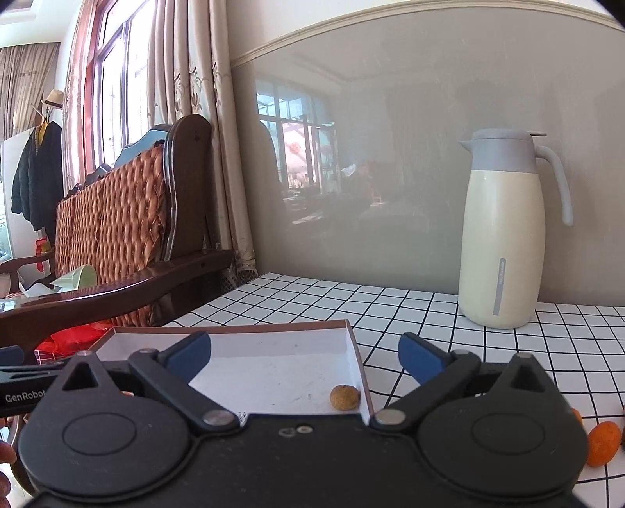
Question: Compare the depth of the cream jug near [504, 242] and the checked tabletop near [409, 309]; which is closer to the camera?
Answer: cream jug

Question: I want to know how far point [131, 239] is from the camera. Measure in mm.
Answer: 648

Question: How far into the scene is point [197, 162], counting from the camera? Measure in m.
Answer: 0.612

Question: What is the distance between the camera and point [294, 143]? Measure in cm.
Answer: 59.0

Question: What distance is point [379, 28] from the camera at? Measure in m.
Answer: 0.414

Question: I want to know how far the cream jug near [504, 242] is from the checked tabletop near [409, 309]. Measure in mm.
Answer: 184

